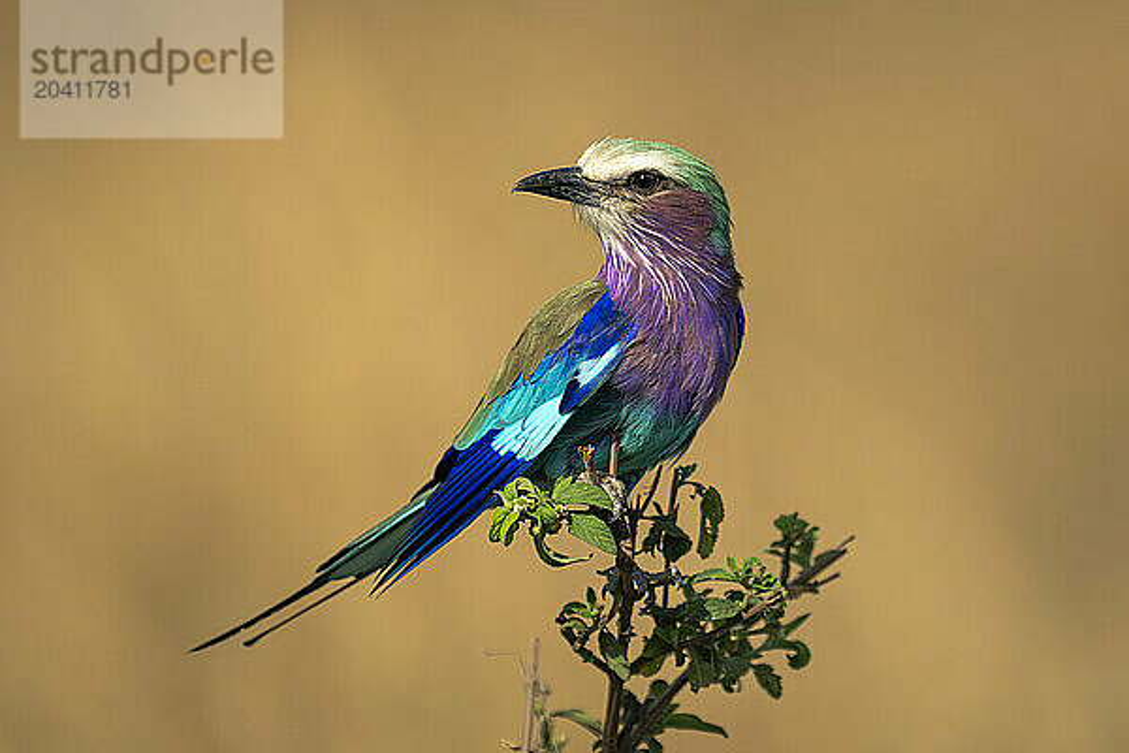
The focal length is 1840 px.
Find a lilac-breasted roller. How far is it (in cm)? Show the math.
Location: (584, 358)
Opposite edges: (200, 648), (723, 192)
Span in the image = √((723 − 200)² + (648 − 192)²) = 694 px
Physical span ≈ 29.0 cm
Depth = focal length × physical span / span in the image = 1840 × 29.0 / 694 = 76.9 cm
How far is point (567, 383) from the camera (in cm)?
76.0
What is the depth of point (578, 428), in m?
0.774
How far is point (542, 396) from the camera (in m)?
0.768
